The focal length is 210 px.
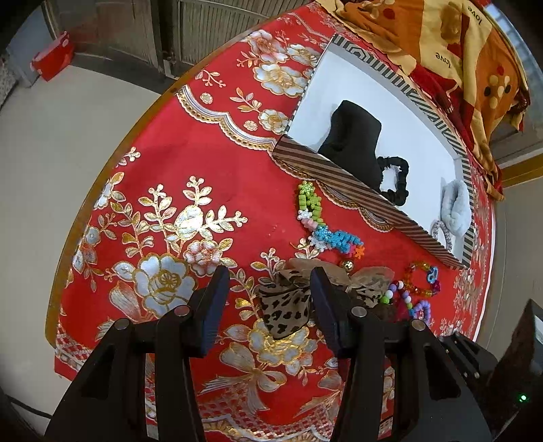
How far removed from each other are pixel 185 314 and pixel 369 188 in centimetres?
15.4

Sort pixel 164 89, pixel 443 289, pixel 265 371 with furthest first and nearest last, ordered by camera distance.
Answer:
pixel 164 89
pixel 443 289
pixel 265 371

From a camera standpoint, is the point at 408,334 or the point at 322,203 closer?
the point at 408,334

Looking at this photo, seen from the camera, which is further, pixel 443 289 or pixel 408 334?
pixel 443 289

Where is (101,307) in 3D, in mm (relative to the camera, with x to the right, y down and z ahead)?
(-138, 70, 120)

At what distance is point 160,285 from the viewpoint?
13.9 cm

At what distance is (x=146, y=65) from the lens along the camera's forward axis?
0.852 meters

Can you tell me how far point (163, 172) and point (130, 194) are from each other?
3.2 centimetres

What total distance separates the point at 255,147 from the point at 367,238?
5.40 inches

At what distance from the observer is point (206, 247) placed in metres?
0.153

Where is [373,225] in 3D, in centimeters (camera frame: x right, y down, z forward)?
(10.8, 0.4, 19.6)

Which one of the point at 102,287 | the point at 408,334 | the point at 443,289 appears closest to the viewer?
the point at 408,334

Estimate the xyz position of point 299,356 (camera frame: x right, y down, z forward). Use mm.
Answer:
(27, 120, 159)

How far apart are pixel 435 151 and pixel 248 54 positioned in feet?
1.066

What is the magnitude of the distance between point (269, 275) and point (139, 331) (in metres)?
0.111

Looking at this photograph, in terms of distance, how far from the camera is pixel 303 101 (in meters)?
0.193

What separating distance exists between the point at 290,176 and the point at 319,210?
38 mm

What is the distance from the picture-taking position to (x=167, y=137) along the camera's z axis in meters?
0.148

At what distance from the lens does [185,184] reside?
0.154m

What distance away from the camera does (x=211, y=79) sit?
0.160 m

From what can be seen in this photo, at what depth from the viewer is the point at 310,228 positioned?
165 millimetres

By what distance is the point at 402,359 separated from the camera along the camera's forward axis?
0.056m

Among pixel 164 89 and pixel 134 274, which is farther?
pixel 164 89
